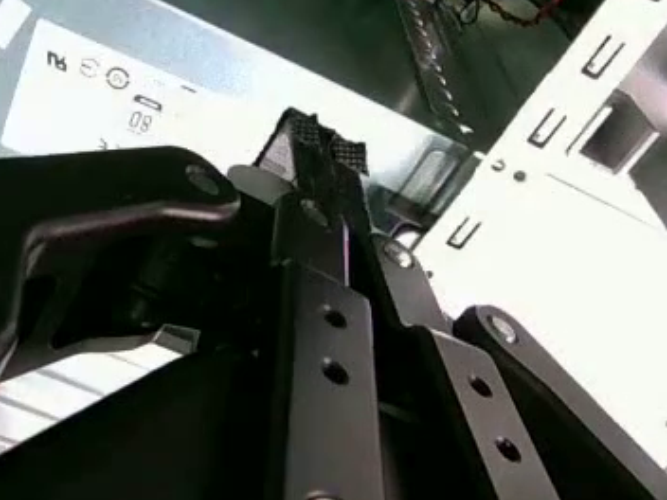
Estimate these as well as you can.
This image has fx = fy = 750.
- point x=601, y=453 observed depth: 10 cm
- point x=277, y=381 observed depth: 8 cm
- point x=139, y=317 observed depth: 10 cm
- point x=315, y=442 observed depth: 7 cm
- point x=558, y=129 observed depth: 20 cm
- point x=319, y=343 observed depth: 9 cm
